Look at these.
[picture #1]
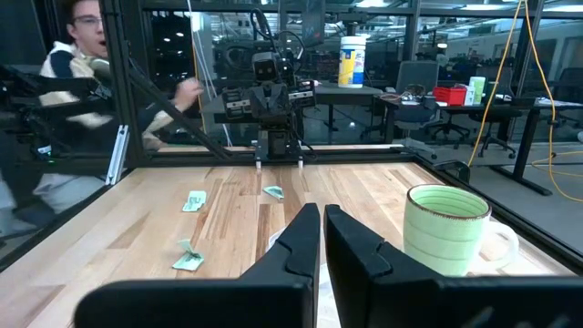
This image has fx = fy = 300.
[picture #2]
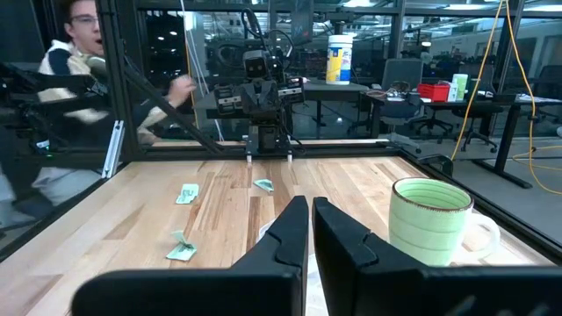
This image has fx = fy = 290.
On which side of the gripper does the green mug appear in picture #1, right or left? right
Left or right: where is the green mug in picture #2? right
